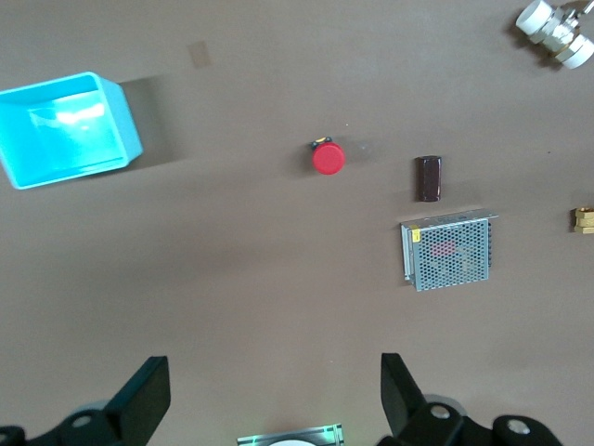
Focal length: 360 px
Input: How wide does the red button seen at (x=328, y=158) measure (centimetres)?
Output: About 4.1 centimetres
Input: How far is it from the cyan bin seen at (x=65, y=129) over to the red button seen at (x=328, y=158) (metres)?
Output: About 0.361 metres
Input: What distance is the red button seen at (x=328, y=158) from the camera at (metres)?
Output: About 0.439 metres
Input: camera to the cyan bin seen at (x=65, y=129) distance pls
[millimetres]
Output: About 486 millimetres
